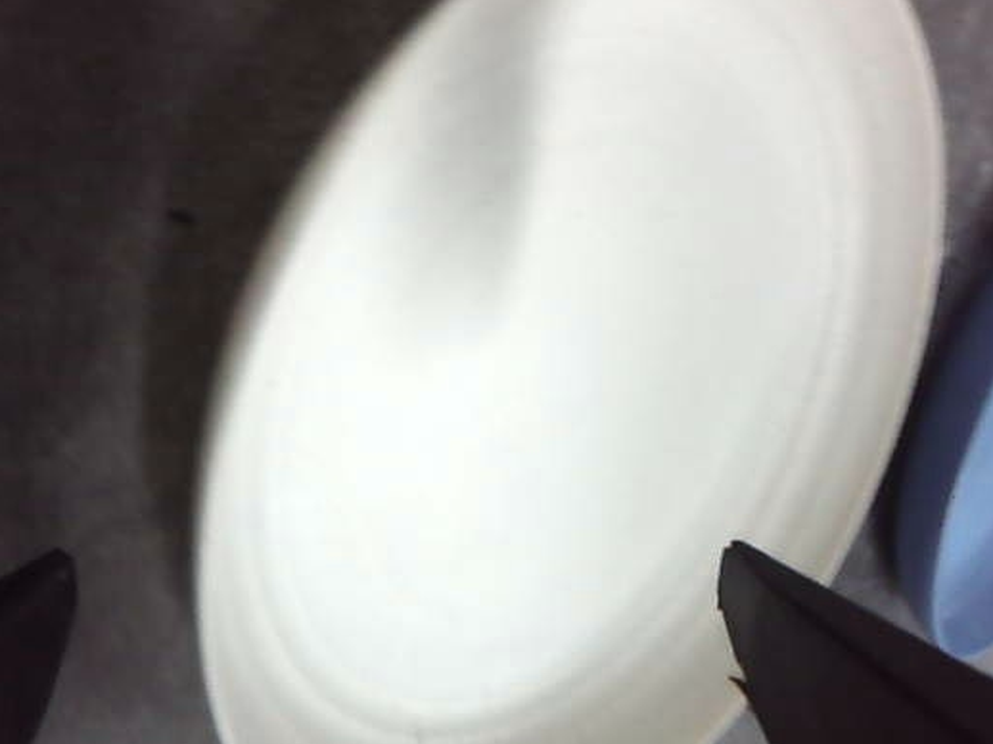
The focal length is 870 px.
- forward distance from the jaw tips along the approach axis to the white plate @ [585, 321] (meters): 0.08
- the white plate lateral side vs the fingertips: right
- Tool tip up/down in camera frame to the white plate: up
